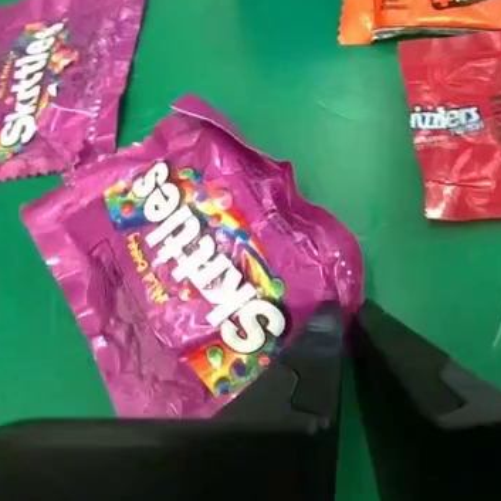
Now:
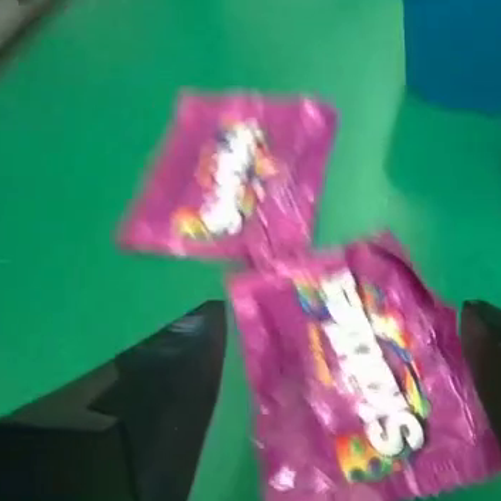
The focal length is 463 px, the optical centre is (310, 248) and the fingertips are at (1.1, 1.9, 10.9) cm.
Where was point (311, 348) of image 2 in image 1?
[133, 263]
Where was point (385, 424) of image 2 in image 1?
[238, 321]
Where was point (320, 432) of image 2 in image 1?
[167, 355]
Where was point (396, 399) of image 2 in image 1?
[243, 289]
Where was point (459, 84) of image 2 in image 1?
out of view
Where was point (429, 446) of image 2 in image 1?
[292, 327]
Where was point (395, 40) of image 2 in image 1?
out of view
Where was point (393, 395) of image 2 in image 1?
[238, 286]
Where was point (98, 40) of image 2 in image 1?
out of view
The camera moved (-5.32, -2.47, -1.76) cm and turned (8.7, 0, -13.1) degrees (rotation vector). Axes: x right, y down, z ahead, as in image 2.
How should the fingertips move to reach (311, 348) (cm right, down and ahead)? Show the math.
Same point in image 1: (133, 263)
Lens distortion: small
Without the rotation = (133, 263) rotated by (-8.7, 0, 13.1) degrees = (124, 292)
Parallax in x = 124 − 311 = -187 px
Pixels from centre = 124 − 310 = -186 px
Depth = (focal length × move right − pixels from centre × move ahead) ÷ parallax = (463 × (-5.32) − (-186) × (-1.76)) ÷ (-187) = (-2463.16 − 327.36) ÷ (-187) = -2790.52 ÷ (-187) = 14.9 cm
Right of the camera = (x − centre x) × depth ÷ focal length = (311 − 310) × 14.9 ÷ 463 = 0.0 cm
Down from the camera = (y − centre y) × depth ÷ focal length = (348 − 248) × 14.9 ÷ 463 = 3.2 cm
Offset = (right, down, depth) − fingertips = (0.0, 3.2, 14.9) − (1.1, 1.9, 10.9) = (-1.1, 1.3, 4.0) cm
Between the fingers? no
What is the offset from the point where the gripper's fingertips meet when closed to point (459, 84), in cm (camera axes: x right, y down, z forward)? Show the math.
Same point in image 1: out of view, so can't triangulate
Estimated depth ≈ 18.7 cm
Right of the camera = (x − centre x) × depth ÷ focal length = (459 − 310) × 18.7 ÷ 463 = 6.0 cm
Down from the camera = (y − centre y) × depth ÷ focal length = (84 − 248) × 18.7 ÷ 463 = -6.6 cm
Offset = (right, down, depth) − fingertips = (6.0, -6.6, 18.7) − (1.1, 1.9, 10.9) = (4.9, -8.5, 7.8) cm
Between the fingers? no
